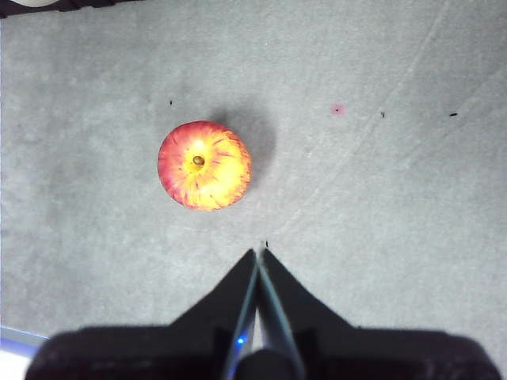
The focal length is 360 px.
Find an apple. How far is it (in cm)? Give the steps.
Pixel: (204, 165)
Edges: (158, 165), (251, 165)
Size in the image = 251 - 158 = 93 px
True size ≈ 7.5 cm
Depth = focal length · true size / size in the image = 360 · 7.5 / 93 = 29.0 cm
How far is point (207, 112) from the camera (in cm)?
34.7
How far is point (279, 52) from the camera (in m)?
0.329
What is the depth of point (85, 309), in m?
0.381
